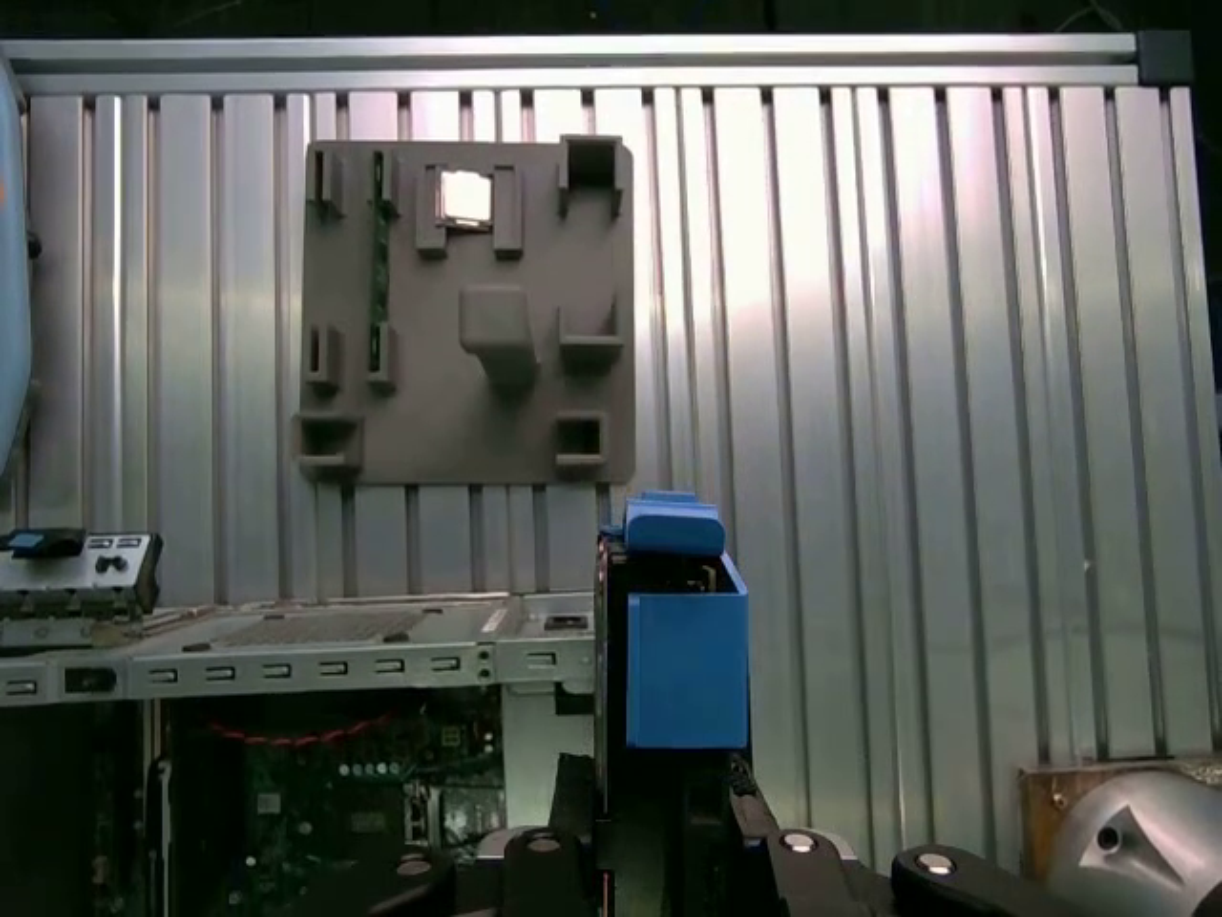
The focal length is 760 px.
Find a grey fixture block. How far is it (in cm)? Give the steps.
Position in the image: (401, 277)
Opposite edges: (461, 143), (465, 482)
Size in pixels = sqrt((465 - 461)**2 + (482 - 143)**2) = 339 px
True size ~ 21.3 cm
Distance from the camera = focal length * true size / size in pixels = 760 * 21.3 / 339 = 47.8 cm
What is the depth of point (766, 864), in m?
0.108
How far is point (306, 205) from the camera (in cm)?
46.5
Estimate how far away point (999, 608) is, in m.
0.481
